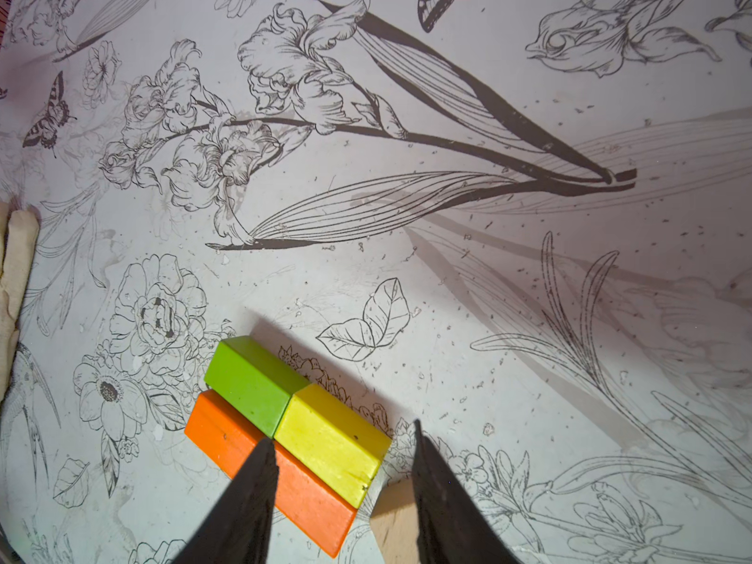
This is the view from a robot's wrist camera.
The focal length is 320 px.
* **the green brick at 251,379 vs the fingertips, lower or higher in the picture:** higher
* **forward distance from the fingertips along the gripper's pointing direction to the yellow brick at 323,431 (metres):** 0.061
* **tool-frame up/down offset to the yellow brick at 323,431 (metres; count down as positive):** 0.065
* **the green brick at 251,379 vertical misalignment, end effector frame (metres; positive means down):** 0.054
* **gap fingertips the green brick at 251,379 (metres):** 0.117
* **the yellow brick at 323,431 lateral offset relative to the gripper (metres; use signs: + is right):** -0.011
